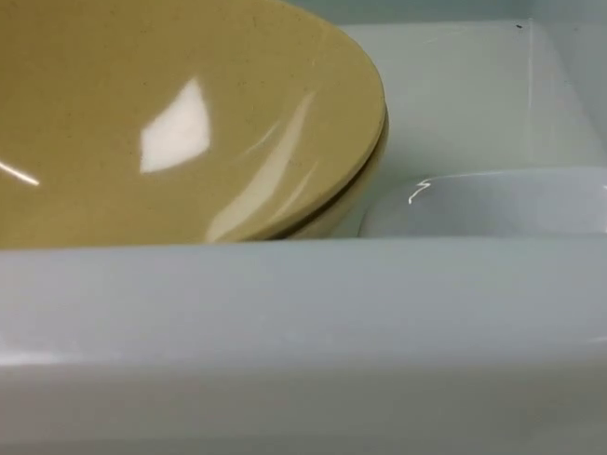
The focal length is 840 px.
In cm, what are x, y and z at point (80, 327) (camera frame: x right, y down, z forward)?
(-3.4, 1.5, 13.3)

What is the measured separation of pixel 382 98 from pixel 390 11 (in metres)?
0.307

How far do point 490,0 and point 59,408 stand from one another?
0.509 metres

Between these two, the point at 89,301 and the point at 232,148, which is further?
the point at 232,148

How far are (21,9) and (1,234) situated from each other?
10.2cm

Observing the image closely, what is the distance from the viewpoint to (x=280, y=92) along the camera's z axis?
0.363m

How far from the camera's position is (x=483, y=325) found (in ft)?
0.420

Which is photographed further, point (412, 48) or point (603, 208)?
point (412, 48)

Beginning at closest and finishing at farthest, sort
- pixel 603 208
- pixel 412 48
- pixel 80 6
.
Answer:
pixel 603 208 → pixel 80 6 → pixel 412 48

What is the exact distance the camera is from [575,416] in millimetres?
134

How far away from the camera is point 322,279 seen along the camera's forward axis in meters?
0.137

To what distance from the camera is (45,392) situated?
130 millimetres

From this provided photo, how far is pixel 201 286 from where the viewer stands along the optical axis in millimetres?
138

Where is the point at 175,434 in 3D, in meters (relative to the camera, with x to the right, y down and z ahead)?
(-0.020, 0.034, 0.139)

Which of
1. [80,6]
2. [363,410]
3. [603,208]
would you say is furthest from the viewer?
[80,6]

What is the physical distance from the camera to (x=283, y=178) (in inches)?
13.53

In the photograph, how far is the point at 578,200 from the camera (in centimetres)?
31.6

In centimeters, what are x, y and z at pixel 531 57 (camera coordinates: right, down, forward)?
(14.7, -11.1, 53.3)

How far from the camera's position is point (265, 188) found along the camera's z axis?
1.148ft

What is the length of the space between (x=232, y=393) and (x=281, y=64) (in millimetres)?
254

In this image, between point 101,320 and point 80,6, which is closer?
point 101,320

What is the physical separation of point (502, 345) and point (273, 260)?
40 millimetres

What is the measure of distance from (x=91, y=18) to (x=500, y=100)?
0.766ft
